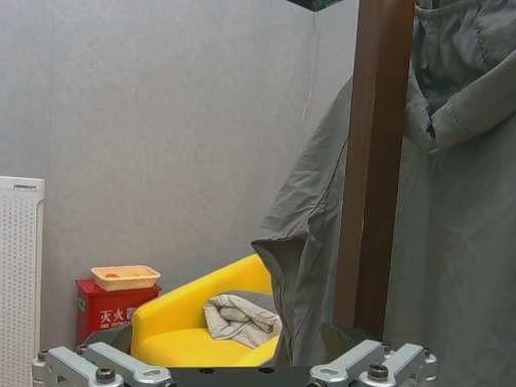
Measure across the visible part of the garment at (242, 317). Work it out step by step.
Physical size ≈ 18.5 cm
Edges: (237, 341), (247, 299)
Size in the image = √((247 - 237)² + (341 - 299)²) = 43 px
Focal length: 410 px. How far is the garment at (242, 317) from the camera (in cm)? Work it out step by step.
Depth = focal length · physical size / size in the image = 410 · 18.5 / 43 = 176.4 cm
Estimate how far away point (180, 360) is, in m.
1.503
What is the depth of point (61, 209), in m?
1.800
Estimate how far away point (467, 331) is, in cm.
33.9
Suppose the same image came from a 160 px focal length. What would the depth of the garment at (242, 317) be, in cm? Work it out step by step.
Depth = focal length · physical size / size in the image = 160 · 18.5 / 43 = 68.8 cm
